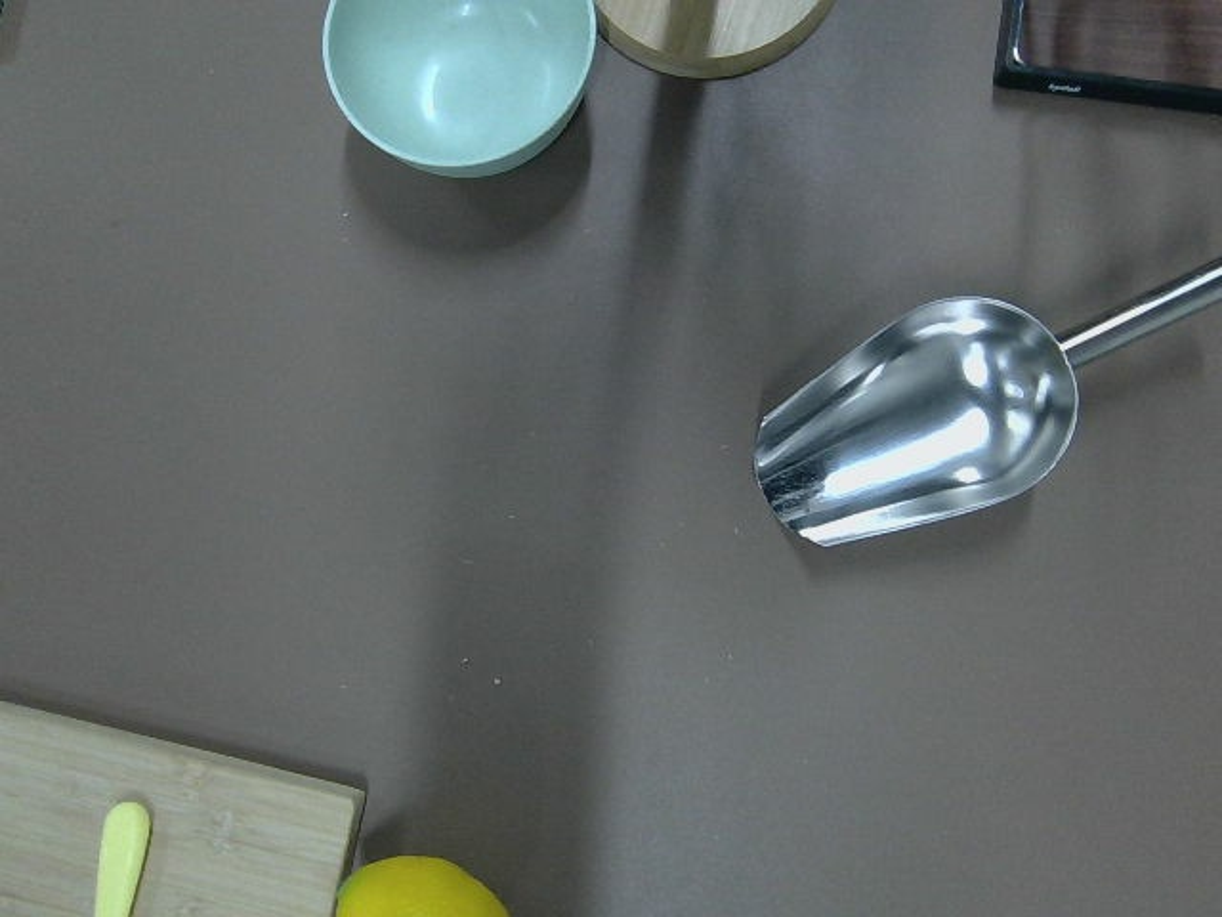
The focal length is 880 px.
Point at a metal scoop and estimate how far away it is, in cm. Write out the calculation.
Location: (948, 415)
Edges: (967, 298), (1025, 490)
Size in the image = sqrt((1025 - 967)^2 + (490 - 298)^2) = 201 px
Real size: about 9.2 cm
Depth = focal length * real size / size in the image = 880 * 9.2 / 201 = 40.3 cm
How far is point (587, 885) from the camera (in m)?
0.432
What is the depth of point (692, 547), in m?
0.446
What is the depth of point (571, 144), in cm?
47.3
